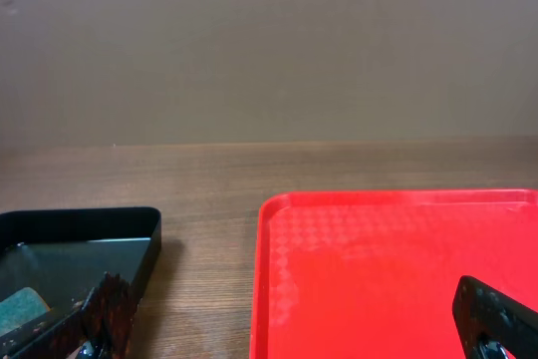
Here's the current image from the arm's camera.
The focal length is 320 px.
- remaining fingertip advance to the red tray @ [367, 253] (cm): 21.4
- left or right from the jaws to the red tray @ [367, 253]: right
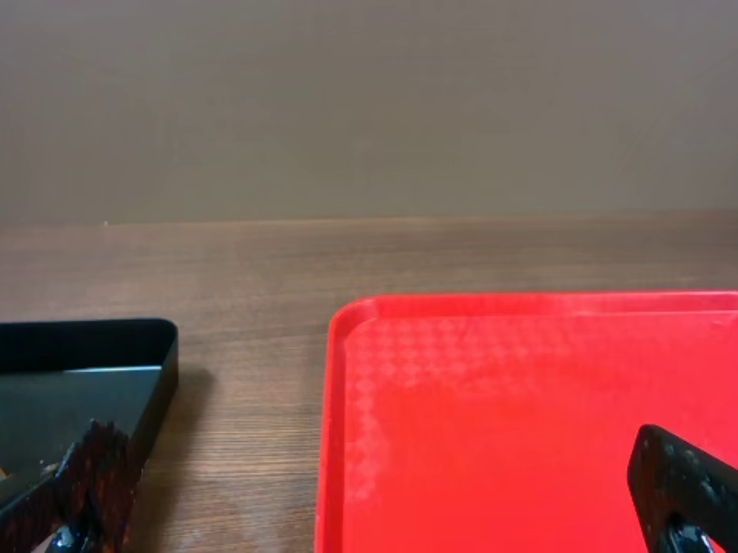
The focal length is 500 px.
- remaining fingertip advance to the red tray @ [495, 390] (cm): 21.4
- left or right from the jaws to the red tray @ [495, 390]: right
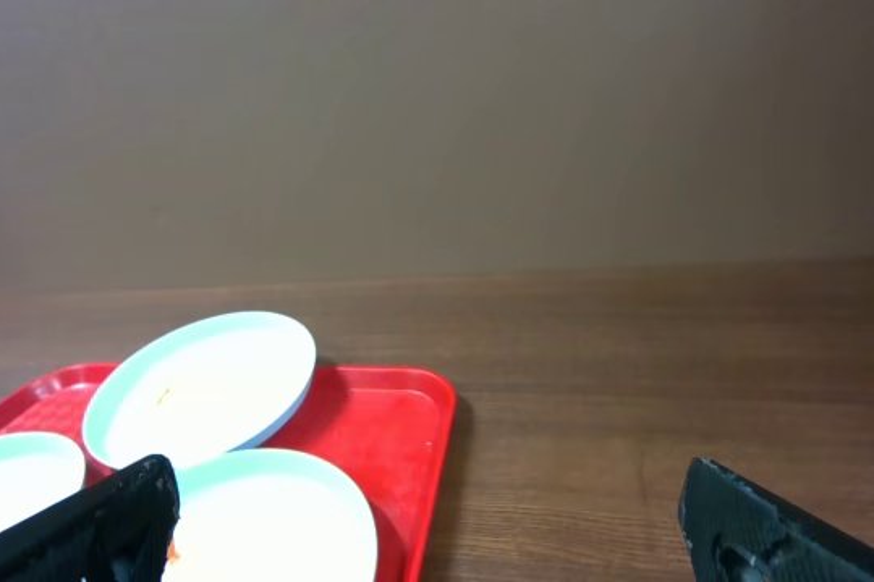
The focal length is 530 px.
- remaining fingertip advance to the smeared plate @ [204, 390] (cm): 30.3
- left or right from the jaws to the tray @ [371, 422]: left
